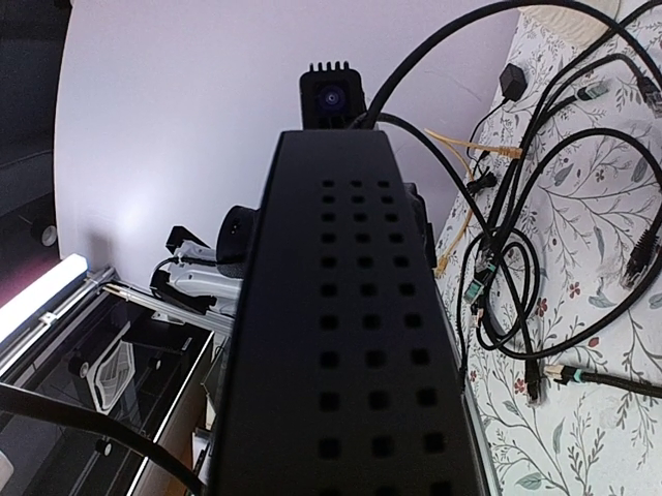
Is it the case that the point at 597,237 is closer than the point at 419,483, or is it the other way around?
the point at 419,483

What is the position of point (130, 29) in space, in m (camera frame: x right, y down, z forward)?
(-0.417, -0.448, 0.550)

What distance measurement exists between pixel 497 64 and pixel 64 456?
500.6cm

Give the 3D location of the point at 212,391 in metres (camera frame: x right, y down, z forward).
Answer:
(-0.336, 0.404, 0.890)

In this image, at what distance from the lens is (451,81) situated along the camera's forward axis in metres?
0.57

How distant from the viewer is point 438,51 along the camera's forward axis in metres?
0.55

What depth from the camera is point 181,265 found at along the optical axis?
41.2 centimetres

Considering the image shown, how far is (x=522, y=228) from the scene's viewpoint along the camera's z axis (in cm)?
36.2

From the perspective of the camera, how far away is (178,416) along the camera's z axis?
14.064 ft

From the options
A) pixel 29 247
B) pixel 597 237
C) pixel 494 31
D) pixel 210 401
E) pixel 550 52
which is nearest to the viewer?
pixel 597 237

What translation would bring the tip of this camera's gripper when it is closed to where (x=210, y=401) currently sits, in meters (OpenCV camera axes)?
(-0.346, 0.384, 0.794)

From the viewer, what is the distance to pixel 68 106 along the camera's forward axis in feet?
2.06

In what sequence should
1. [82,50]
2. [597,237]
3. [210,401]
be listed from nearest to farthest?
[597,237] < [82,50] < [210,401]

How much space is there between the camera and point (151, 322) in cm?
91.5

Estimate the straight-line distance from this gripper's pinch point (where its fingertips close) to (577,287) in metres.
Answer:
0.26

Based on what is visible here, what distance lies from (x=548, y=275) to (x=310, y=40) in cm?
53.7

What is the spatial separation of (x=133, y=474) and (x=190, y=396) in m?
1.59

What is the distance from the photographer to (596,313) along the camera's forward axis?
216 mm

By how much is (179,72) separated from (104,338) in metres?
3.82

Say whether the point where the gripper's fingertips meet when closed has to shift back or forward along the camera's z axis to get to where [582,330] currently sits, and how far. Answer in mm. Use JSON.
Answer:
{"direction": "forward", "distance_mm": 131}

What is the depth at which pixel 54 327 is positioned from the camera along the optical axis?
0.58 m

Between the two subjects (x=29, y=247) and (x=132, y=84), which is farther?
(x=29, y=247)

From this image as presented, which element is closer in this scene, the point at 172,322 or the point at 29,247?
the point at 172,322

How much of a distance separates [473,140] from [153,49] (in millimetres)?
651

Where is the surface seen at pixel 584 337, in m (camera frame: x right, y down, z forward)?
(0.193, 0.070, 0.216)

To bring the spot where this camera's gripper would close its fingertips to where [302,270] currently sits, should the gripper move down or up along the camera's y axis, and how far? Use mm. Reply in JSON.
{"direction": "up", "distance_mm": 49}

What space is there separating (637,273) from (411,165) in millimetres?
503
